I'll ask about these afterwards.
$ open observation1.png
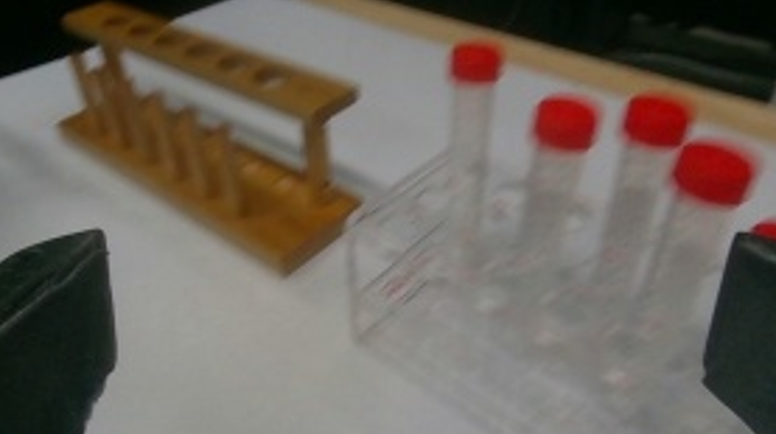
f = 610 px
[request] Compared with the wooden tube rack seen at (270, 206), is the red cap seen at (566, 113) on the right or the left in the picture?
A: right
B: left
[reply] A: right
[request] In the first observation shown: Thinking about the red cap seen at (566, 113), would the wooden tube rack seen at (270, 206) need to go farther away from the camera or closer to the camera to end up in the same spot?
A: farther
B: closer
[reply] B: closer
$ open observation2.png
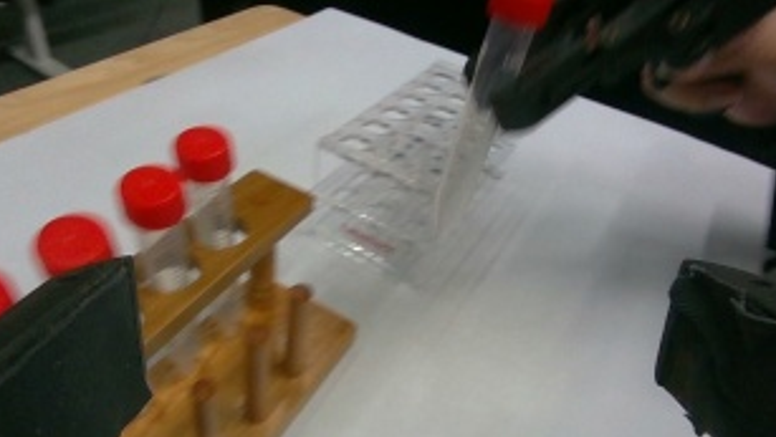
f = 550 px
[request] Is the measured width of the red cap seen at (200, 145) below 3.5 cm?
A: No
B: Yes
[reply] B: Yes
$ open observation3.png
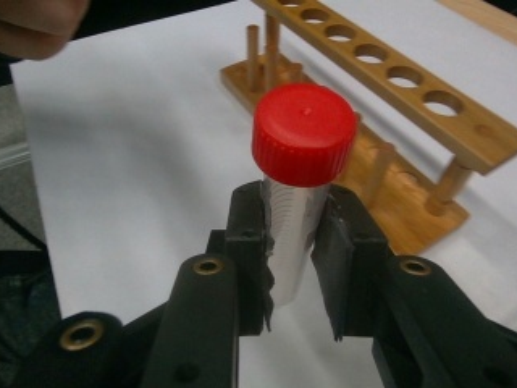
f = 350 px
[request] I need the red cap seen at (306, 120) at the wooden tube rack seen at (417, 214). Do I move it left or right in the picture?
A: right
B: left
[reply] A: right
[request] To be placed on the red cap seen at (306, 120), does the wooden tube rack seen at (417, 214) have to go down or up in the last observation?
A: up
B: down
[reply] A: up
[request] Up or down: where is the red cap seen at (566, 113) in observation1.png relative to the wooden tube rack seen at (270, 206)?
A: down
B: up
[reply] B: up
